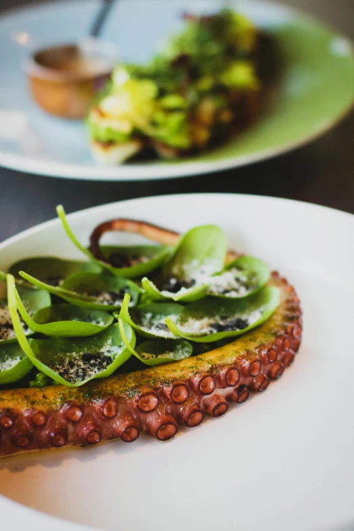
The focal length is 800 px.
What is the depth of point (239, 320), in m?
0.33
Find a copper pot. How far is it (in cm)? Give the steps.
Pixel: (69, 76)
Edge pixels: (32, 95), (114, 53)
Size in pixels = sqrt((114 - 32)^2 + (95 - 53)^2) = 92 px
True size ≈ 6.3 cm
Depth = focal length * true size / size in pixels = 800 * 6.3 / 92 = 54.8 cm
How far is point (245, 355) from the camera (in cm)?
31.1
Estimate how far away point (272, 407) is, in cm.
30.9
